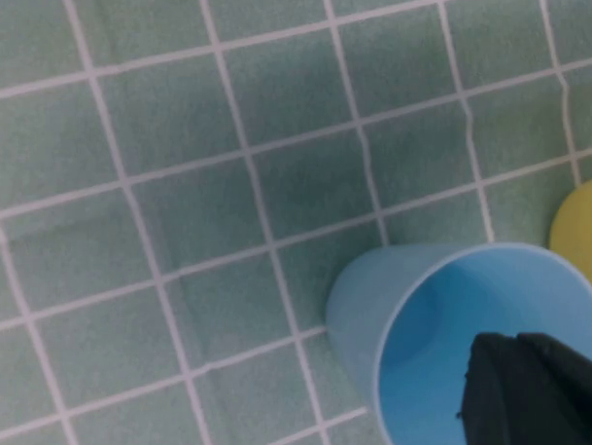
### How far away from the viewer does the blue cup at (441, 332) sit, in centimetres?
Roughly 27.5 centimetres.

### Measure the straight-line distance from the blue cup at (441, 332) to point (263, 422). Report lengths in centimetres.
Roughly 9.2 centimetres.

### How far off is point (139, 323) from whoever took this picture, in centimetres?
Roughly 26.8 centimetres.

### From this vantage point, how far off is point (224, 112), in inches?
Roughly 10.6 inches.

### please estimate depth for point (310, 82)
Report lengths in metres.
Roughly 0.268 metres.

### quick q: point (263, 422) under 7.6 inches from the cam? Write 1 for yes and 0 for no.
0

